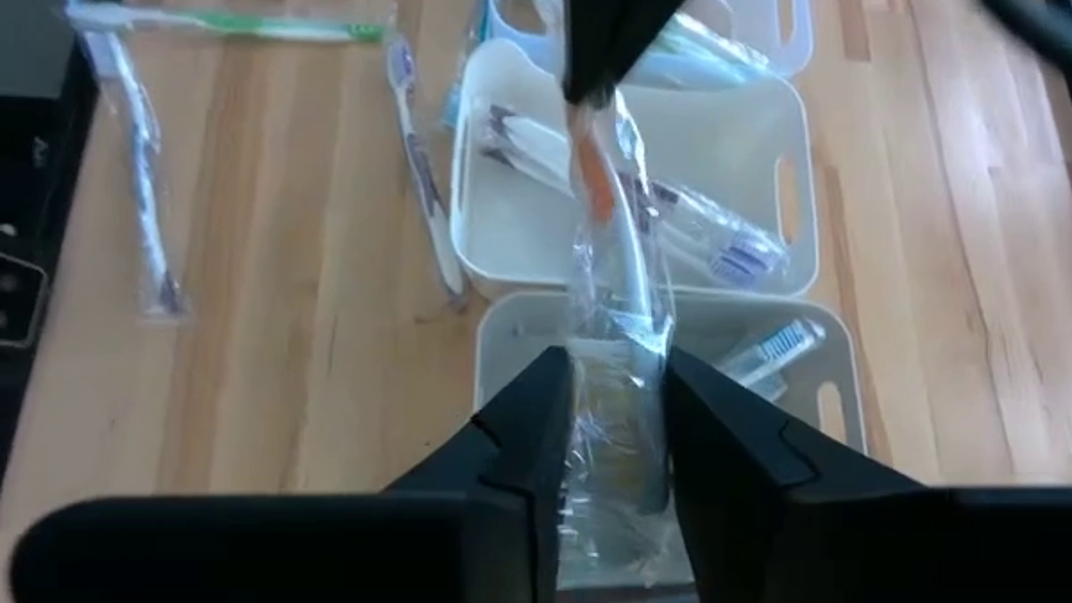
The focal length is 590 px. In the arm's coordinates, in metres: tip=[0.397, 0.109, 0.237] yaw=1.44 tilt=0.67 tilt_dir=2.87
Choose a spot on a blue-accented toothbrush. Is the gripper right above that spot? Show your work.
Blue-accented toothbrush: pixel (399, 54)
Spot straight below the gripper: (626, 375)
Error right in the picture ≈ -0.101 m
Error up in the picture ≈ 0.245 m
Picture right, in the arm's axes = (cos(yaw), sin(yaw)) = (cos(1.44), sin(1.44)) = (0.130, 0.991)
Picture up, in the arm's axes = (-sin(yaw), cos(yaw)) = (-0.991, 0.130)
Move = error right × picture right + error up × picture up = -0.101 × (0.130, 0.991) + 0.245 × (-0.991, 0.130) = (-0.256, -0.068) m
Goal = tip + move = (0.397, 0.109) + (-0.256, -0.068) = (0.141, 0.041) m
Distance to move = √((-0.256)² + (-0.068)²) = 0.265 m
Lined up (within 0.02 m)? 0.265 ≥ 0.02, so no
